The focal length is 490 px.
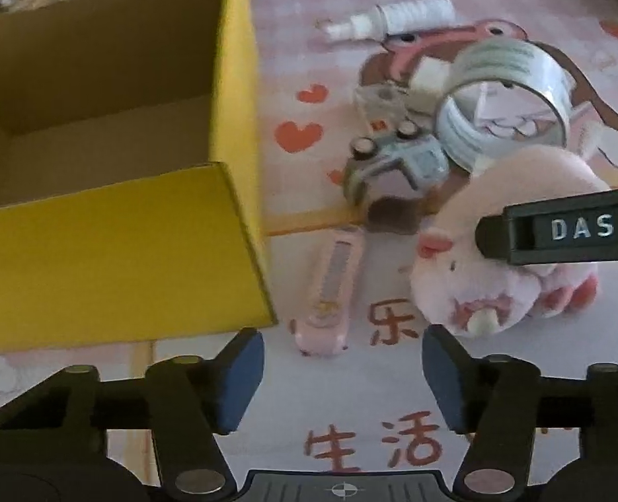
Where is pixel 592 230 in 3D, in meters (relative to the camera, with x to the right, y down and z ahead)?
(0.078, -0.005, 0.120)

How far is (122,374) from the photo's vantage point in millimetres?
248

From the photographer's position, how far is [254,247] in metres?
0.202

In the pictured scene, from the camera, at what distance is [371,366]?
0.785 feet

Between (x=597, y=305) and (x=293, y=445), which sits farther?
(x=597, y=305)

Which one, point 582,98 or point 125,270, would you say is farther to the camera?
point 582,98

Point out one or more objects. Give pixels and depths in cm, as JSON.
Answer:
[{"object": "tape roll", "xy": [503, 99], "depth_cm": 34.6}, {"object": "open yellow cardboard box", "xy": [67, 251], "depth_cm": 18.5}, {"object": "pink utility knife", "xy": [332, 290], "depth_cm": 24.9}, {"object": "small spray bottle", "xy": [398, 16], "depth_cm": 37.9}, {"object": "pink plush pig", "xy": [503, 283], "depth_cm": 20.3}]

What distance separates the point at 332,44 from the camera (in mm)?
407

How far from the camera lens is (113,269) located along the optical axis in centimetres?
19.9

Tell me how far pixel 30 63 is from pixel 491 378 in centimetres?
38.3

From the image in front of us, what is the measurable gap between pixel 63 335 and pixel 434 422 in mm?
196

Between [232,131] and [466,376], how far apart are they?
0.138 meters

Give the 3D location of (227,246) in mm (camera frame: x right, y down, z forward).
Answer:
(-33, -2, 196)

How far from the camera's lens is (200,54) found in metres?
0.337

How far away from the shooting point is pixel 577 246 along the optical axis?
12.6cm

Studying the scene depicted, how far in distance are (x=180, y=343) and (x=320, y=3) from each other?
1.211 feet

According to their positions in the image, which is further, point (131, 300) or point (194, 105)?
point (194, 105)

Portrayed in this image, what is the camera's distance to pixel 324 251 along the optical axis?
0.266 metres
